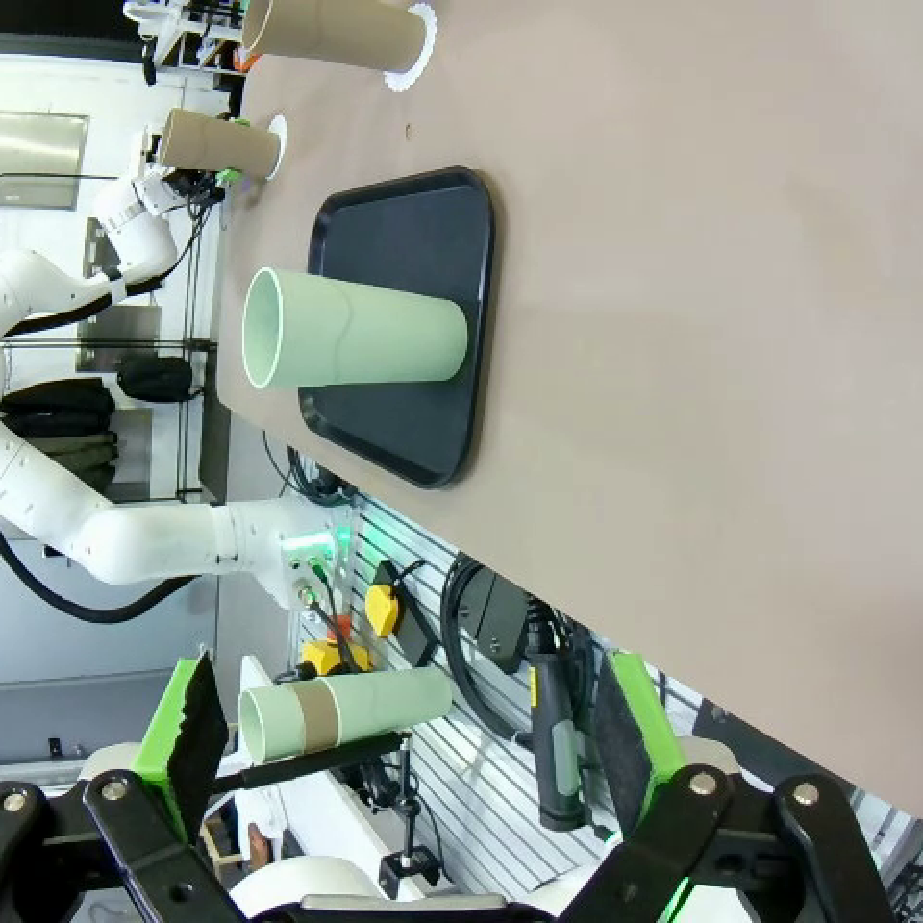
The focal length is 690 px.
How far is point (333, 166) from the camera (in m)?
0.74
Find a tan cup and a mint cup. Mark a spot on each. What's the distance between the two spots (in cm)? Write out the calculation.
Tan cup: pixel (199, 143), depth ~ 83.9 cm
Mint cup: pixel (318, 331), depth ~ 45.8 cm
Gap in the image plane ~ 41.5 cm
Depth gap = 83.9 - 45.8 = 38.1 cm
Distance = sqrt(gap in the image plane**2 + depth gap**2) = sqrt(41.5**2 + 38.1**2) = 56.3 cm
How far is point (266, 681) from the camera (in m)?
1.28
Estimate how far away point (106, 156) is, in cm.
369.1
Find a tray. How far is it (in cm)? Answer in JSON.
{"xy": [416, 231], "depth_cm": 59.2}
